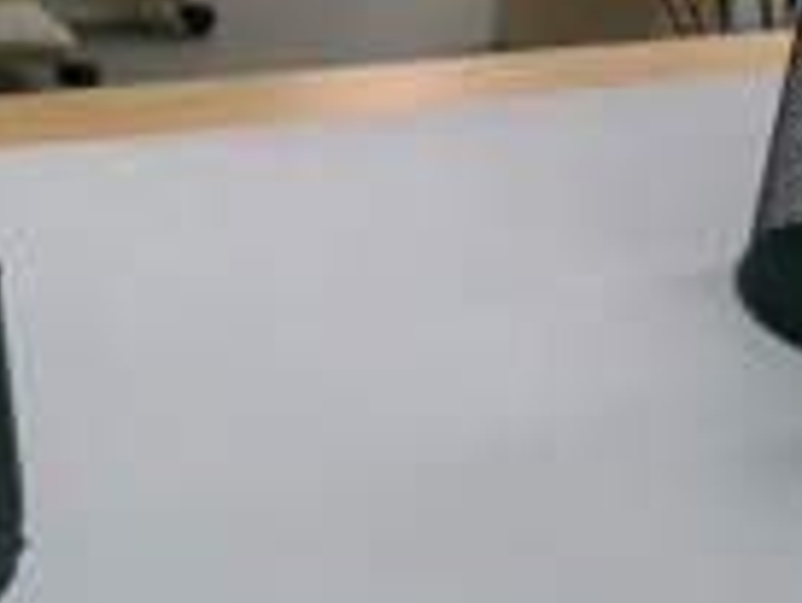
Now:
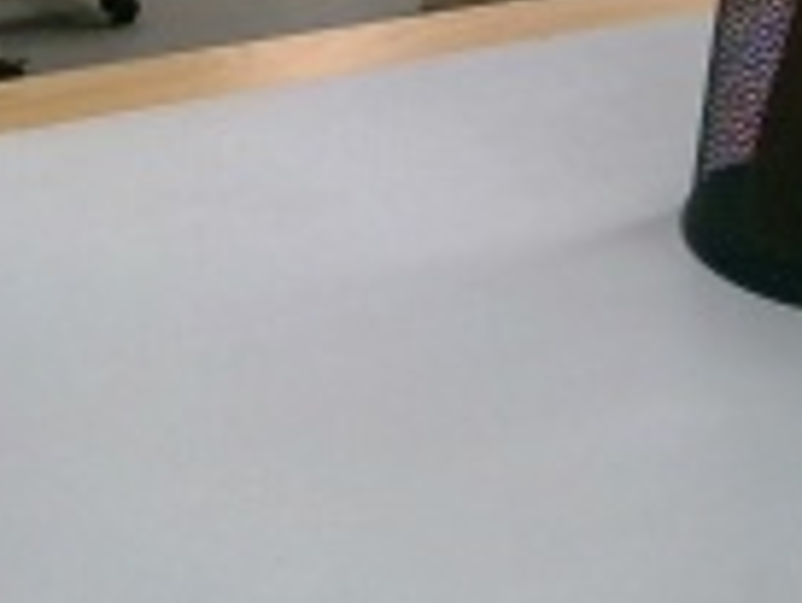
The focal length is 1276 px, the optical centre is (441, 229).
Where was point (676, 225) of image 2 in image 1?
[730, 278]
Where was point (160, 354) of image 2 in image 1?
[232, 362]
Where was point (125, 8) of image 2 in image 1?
[201, 20]
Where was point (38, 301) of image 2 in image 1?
[119, 303]
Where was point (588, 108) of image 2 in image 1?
[652, 158]
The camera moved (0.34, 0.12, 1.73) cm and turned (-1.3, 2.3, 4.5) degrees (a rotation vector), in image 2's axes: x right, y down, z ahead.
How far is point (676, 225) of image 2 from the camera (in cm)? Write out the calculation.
Same point in image 1: (730, 278)
Lens distortion: small
With the camera's turn undone = (730, 278) rotated by (1.3, -2.3, -4.5) degrees = (678, 228)
Shift in y = 228 - 225 = 3 px, too small to triangulate
Estimated depth ~ 37.3 cm
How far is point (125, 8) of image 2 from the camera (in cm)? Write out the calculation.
Same point in image 1: (201, 20)
Lens distortion: small
With the camera's turn undone = (201, 20) rotated by (1.3, -2.3, -4.5) degrees = (129, 10)
Shift in x = 129 - 125 = 4 px, too small to triangulate
Estimated depth ~ 220.7 cm
